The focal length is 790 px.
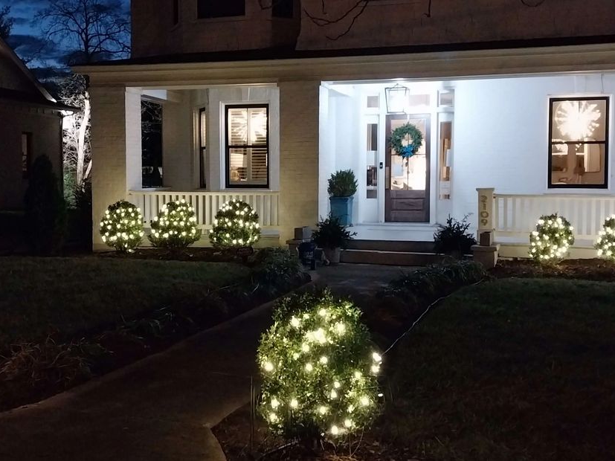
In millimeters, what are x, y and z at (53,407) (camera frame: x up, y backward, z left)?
(-1377, -6041, 1968)

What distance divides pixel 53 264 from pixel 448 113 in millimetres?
8344

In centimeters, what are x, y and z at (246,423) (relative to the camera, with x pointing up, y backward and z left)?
(-141, -575, 45)

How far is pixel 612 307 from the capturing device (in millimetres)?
9556

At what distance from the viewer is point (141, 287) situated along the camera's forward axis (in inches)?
434

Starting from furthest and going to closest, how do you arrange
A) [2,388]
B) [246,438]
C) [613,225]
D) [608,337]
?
[613,225] > [608,337] > [2,388] > [246,438]

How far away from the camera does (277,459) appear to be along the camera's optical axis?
198 inches

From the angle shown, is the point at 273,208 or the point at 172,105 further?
the point at 172,105

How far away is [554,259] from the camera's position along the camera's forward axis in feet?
42.1

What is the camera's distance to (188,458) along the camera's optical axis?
5043 millimetres

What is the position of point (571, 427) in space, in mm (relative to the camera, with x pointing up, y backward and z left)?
(-1407, -5719, -1885)

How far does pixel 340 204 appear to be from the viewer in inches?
619

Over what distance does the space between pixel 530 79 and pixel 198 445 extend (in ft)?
39.3

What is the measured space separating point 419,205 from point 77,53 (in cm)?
2725

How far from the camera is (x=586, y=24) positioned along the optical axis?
13.8m

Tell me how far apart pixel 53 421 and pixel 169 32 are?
12503mm

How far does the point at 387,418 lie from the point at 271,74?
989cm

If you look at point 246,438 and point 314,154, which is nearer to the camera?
point 246,438

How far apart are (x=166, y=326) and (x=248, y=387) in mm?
2093

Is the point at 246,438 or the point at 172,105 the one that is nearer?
the point at 246,438

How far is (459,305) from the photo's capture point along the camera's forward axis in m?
9.65

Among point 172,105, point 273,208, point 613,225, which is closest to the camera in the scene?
point 613,225

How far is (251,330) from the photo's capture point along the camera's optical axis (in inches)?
345
